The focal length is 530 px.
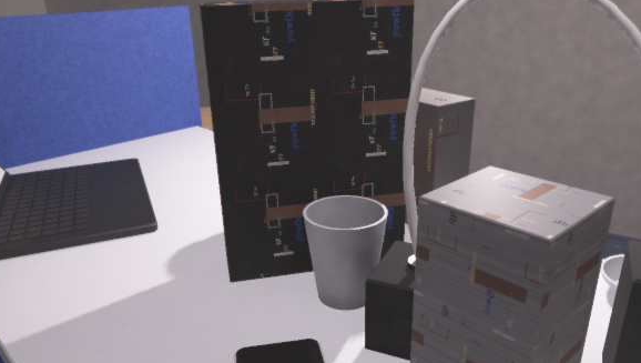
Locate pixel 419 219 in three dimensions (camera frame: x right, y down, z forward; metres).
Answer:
(0.051, 0.020, 0.276)

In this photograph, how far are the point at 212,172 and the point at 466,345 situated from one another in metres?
0.691

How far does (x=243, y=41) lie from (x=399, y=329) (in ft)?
0.944

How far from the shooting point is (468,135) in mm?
651

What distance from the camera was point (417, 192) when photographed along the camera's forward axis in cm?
66.7

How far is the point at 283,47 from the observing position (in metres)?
0.500

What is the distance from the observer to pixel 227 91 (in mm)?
502

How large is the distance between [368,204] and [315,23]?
181 mm

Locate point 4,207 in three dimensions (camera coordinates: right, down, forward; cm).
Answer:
(-44.6, 3.6, 75.3)

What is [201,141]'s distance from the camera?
1.083 metres

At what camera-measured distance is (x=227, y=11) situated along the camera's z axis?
0.479 m

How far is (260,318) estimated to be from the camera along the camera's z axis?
20.07 inches

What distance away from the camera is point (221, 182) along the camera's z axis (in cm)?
53.1

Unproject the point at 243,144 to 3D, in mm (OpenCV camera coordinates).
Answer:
(-75, -35, 523)

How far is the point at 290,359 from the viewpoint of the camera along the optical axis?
0.440 metres
